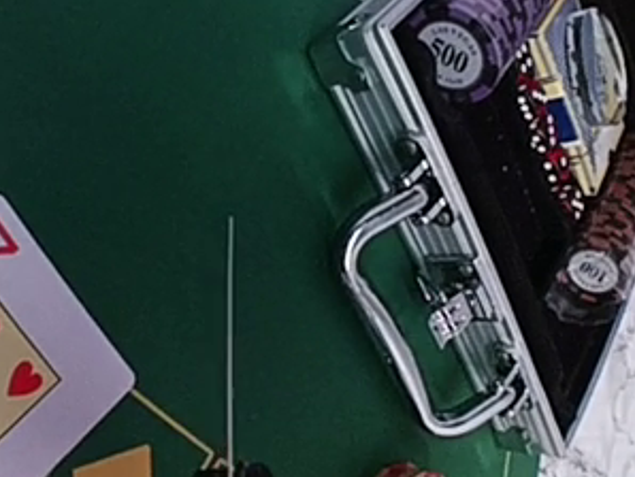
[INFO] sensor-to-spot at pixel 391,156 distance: 0.25 meters
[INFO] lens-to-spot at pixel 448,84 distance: 0.26 meters
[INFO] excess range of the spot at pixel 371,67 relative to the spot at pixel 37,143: 0.06 meters
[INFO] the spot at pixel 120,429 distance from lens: 0.19 meters
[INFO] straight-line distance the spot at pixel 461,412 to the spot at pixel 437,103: 0.12 meters
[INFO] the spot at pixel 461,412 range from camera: 0.28 meters
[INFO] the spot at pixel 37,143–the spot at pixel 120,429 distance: 0.08 meters
